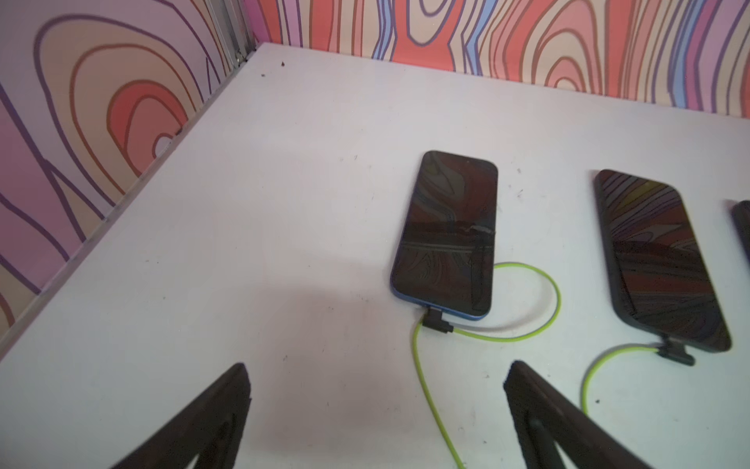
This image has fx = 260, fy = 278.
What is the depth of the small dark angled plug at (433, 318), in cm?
17.0
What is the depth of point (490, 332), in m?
0.180
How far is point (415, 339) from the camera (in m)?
0.174
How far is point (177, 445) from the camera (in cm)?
6.2
